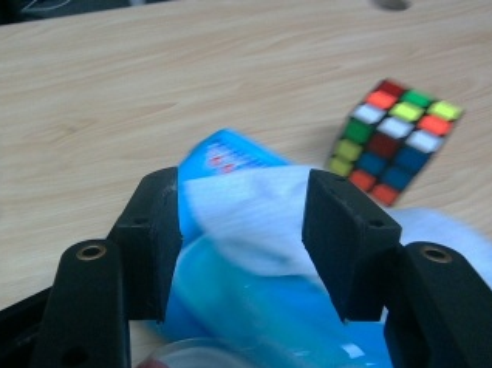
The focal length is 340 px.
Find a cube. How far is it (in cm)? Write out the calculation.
Position in the image: (399, 126)
Edge pixels: (352, 111), (429, 160)
Span in pixels = sqrt((429 - 352)^2 + (160 - 111)^2) = 91 px
True span: about 5.4 cm
Distance from the camera = focal length * true span / span in pixels = 340 * 5.4 / 91 = 20.2 cm
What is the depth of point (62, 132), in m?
0.286
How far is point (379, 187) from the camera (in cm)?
23.7
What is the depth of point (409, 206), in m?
0.243
